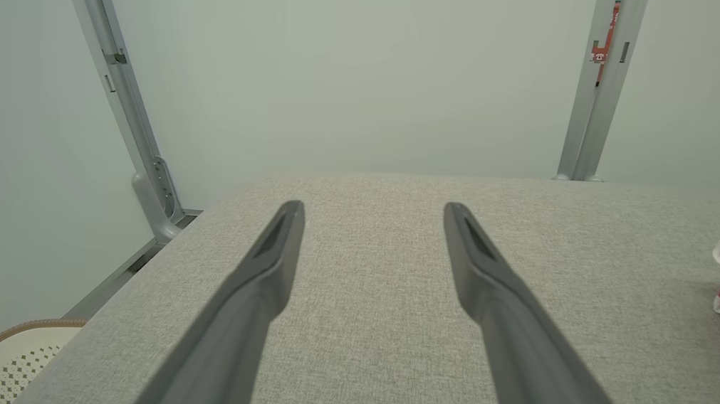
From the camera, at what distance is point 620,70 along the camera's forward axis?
0.614m

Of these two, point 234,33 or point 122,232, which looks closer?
point 234,33

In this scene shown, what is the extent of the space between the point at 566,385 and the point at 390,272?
0.240 m

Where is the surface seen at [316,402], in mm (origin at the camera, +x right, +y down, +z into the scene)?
(-26, 122, 211)

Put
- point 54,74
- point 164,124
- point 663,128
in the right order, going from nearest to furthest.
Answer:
point 54,74 < point 663,128 < point 164,124

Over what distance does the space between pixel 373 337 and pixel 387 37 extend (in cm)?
58.4

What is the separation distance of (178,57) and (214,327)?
0.850 metres

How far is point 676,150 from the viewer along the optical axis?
65.7 cm

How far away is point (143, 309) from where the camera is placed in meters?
0.294

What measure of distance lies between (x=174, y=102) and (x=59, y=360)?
685 millimetres

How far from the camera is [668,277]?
271 mm

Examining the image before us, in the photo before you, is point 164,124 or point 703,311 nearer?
point 703,311

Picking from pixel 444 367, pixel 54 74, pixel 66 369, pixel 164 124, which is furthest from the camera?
pixel 164 124

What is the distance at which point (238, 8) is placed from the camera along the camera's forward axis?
2.223ft

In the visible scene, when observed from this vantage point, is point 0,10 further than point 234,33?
No

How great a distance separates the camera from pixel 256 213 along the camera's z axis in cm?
40.9

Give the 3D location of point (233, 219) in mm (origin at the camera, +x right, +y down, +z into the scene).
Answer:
(-147, 20, 405)

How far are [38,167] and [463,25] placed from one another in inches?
31.09

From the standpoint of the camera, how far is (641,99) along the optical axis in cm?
62.7

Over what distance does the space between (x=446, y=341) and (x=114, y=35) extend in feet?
2.936

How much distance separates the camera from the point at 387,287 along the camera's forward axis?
0.283m

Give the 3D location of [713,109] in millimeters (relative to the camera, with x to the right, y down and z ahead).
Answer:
(646, -169, 610)

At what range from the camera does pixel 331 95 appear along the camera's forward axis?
73.6 cm
